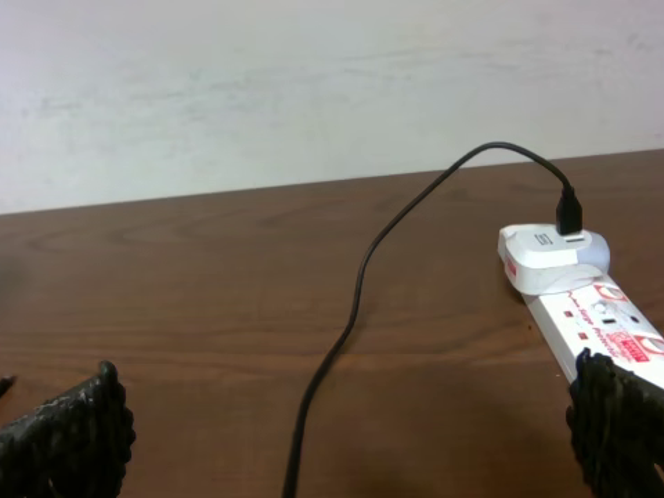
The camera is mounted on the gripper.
Q: How much farther from the camera is the spot at pixel column 587, row 76 than the spot at pixel column 661, row 421 in millimetres?
A: 468 mm.
Q: Work out how far the spot at pixel column 293, row 130 is from the spot at pixel column 661, row 421. [millimetres]
A: 551 mm.
Q: Compare the spot at pixel column 318, row 325 with the spot at pixel column 46, row 466: which one is closer to the camera?
A: The spot at pixel column 46, row 466.
Q: distance camera the spot at pixel column 327, row 184
[millimetres]
A: 605 mm.
Q: How far off is the spot at pixel column 293, row 130 from whoever took this picture in millimetres?
A: 580 mm.
